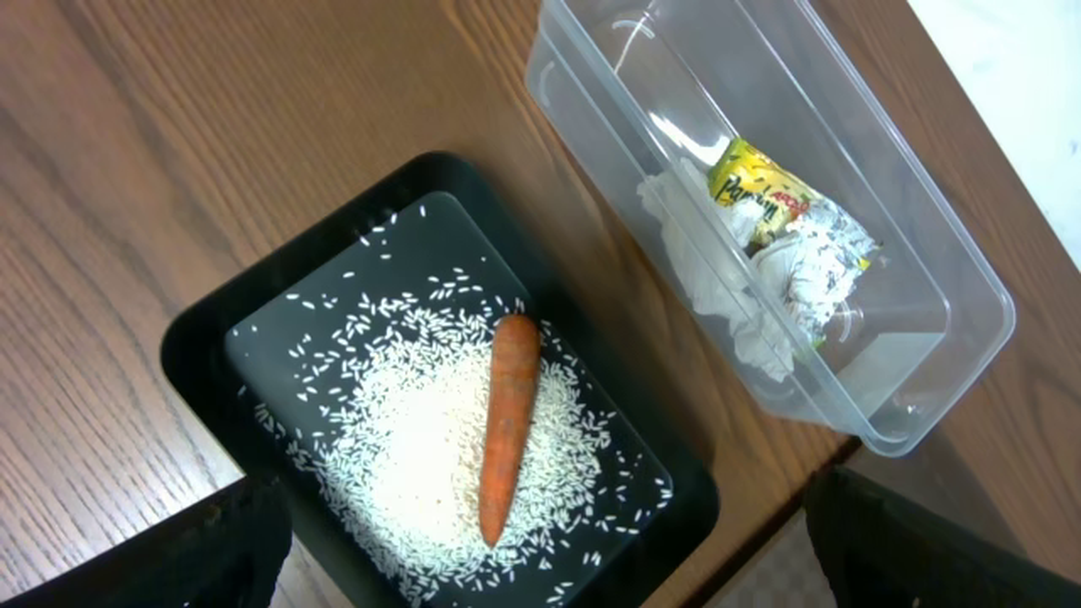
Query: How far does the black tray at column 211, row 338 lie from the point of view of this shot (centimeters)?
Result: 29.4 centimeters
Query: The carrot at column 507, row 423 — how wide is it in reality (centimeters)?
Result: 2.5 centimeters
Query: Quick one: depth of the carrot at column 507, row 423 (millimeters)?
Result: 309 millimeters
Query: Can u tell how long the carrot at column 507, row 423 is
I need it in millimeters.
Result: 132 millimeters
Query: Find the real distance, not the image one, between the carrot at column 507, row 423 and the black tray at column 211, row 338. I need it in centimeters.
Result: 16.6 centimeters
